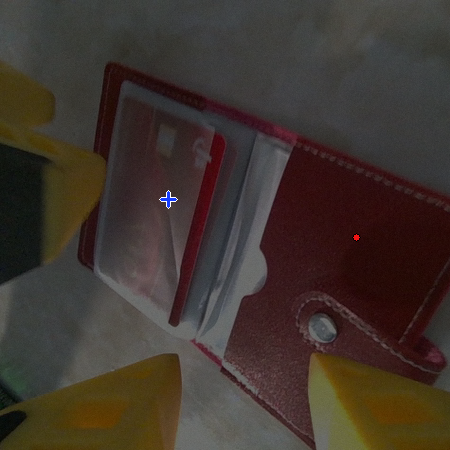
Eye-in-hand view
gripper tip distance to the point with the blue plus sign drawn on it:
80 millimetres
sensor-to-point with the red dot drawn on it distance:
115 millimetres
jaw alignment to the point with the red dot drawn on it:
35 millimetres right, then 21 millimetres up
